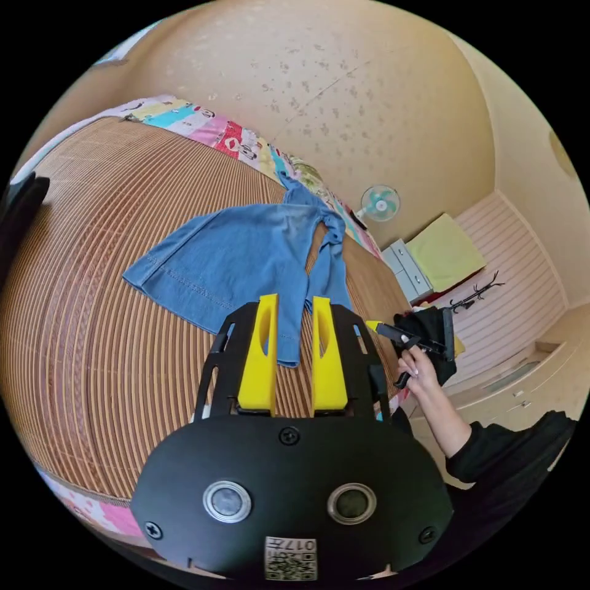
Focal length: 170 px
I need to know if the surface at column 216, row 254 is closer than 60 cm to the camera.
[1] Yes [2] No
[1] Yes

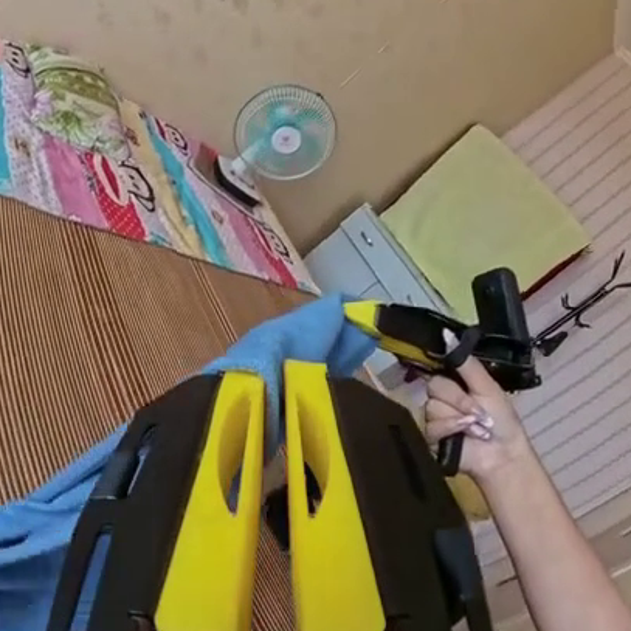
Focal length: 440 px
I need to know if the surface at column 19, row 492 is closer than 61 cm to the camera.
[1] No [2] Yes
[2] Yes

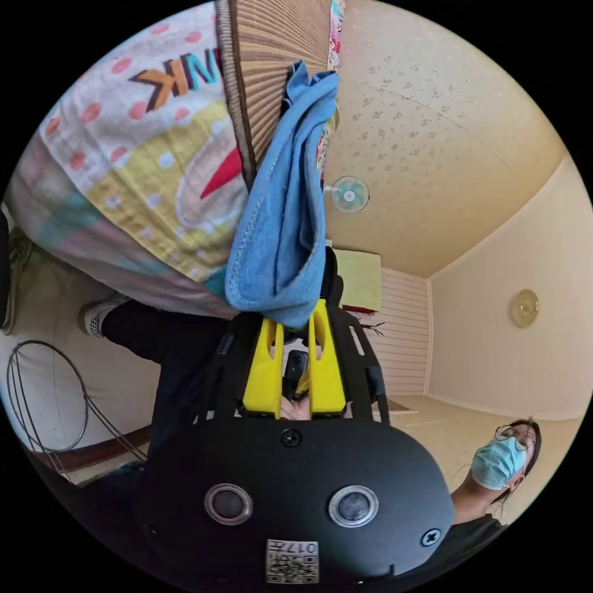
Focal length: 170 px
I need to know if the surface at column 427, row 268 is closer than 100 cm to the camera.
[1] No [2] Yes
[1] No

